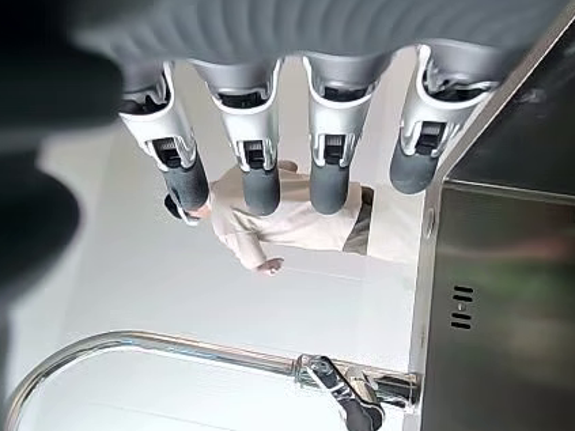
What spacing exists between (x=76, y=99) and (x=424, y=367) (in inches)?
19.39

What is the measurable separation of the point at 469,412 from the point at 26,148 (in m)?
0.51

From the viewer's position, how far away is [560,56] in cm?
30.1

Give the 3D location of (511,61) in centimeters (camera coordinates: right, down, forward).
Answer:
(4.8, -3.3, 9.6)

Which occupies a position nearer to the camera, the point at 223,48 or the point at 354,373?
the point at 223,48

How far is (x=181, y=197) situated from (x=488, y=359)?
416mm

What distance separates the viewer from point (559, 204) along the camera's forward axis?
0.51 metres

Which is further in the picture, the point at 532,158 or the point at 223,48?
the point at 532,158

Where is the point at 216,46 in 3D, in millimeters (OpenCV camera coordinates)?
(-10, -24, 60)

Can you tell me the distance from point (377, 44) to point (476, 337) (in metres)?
0.48

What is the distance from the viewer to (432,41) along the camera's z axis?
0.07m

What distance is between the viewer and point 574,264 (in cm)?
49.3

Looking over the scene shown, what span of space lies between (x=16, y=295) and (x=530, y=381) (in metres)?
0.53

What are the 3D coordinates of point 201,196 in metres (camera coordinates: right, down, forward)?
(-0.041, -0.009, 0.201)

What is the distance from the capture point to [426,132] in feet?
0.48

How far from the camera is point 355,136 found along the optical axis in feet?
0.51

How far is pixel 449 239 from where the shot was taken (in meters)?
0.52

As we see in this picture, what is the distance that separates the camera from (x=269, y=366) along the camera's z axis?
0.47m

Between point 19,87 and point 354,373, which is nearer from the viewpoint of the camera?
point 19,87

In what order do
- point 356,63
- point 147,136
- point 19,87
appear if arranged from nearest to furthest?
point 19,87 < point 356,63 < point 147,136

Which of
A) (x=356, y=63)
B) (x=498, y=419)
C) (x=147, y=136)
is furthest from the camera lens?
(x=498, y=419)

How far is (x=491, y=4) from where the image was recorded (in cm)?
6.0
